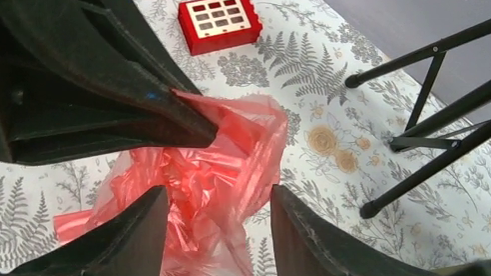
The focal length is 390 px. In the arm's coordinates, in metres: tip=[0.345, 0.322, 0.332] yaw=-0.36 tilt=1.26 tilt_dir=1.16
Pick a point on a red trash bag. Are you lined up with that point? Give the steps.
Red trash bag: pixel (218, 184)
Spot straight below the gripper: (213, 202)
Offset right in the image ≈ 0.001 m
Offset up in the image ≈ 0.008 m
Image right, in the arm's axes = (cos(yaw), sin(yaw)) = (cos(-0.36), sin(-0.36)) = (0.936, -0.352)
Image up, in the arm's axes = (-sin(yaw), cos(yaw)) = (0.352, 0.936)
Move = offset right × image right + offset up × image up = 0.001 × (0.936, -0.352) + 0.008 × (0.352, 0.936) = (0.004, 0.007) m
Goal = tip + move = (0.345, 0.322) + (0.004, 0.007) = (0.349, 0.329) m
Length of the move = √(0.004² + 0.007²) = 0.008 m
Lined up (within 0.02 m)? 0.008 < 0.02, so yes
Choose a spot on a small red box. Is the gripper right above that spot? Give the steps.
Small red box: pixel (216, 23)
Spot straight below the gripper: (213, 202)
Offset right in the image ≈ 0.031 m
Offset up in the image ≈ 0.298 m
Image right, in the arm's axes = (cos(yaw), sin(yaw)) = (cos(-0.36), sin(-0.36)) = (0.936, -0.352)
Image up, in the arm's axes = (-sin(yaw), cos(yaw)) = (0.352, 0.936)
Move = offset right × image right + offset up × image up = 0.031 × (0.936, -0.352) + 0.298 × (0.352, 0.936) = (0.134, 0.268) m
Goal = tip + move = (0.345, 0.322) + (0.134, 0.268) = (0.479, 0.590) m
Length of the move = √(0.134² + 0.268²) = 0.300 m
Lined up (within 0.02 m)? 0.300 ≥ 0.02, so no
